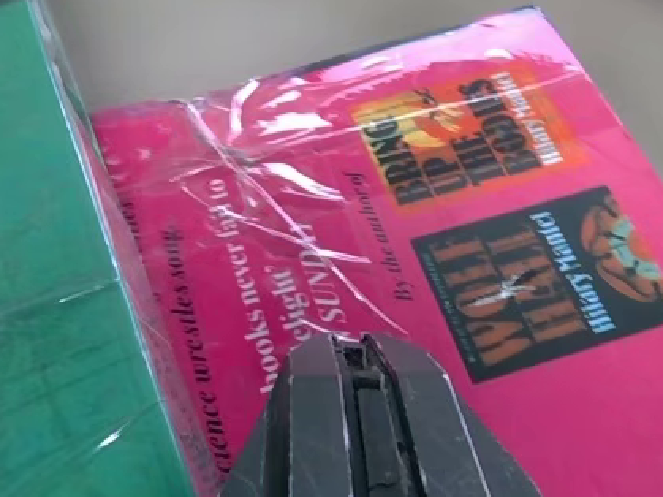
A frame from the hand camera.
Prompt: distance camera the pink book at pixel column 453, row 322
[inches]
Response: 4.6 in.

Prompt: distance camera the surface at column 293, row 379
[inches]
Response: 2.9 in.

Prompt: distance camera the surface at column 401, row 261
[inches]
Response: 4.9 in.

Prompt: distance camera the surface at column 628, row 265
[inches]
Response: 4.8 in.

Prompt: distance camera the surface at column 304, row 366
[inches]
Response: 3.0 in.

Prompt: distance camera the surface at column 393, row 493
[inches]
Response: 2.5 in.

